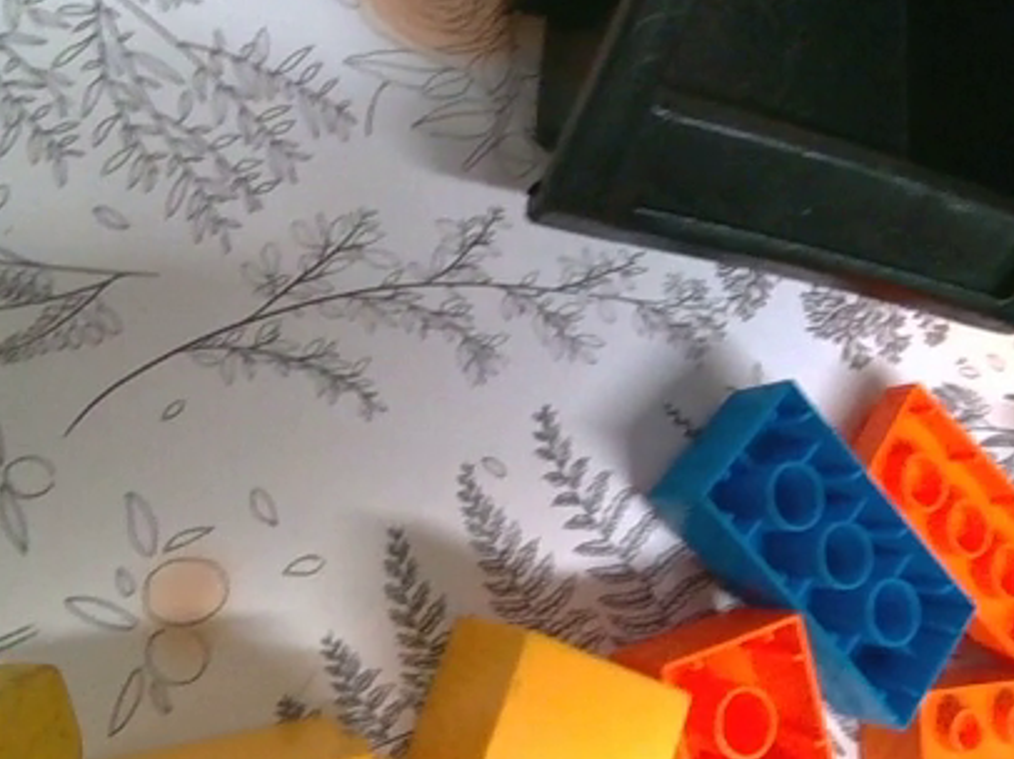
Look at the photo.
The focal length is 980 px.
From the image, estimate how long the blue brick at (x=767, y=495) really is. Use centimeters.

About 6.7 centimetres.

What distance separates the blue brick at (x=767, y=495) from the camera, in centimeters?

About 18.3 centimetres.

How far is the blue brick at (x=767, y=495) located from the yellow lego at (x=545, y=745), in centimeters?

About 6.4 centimetres.

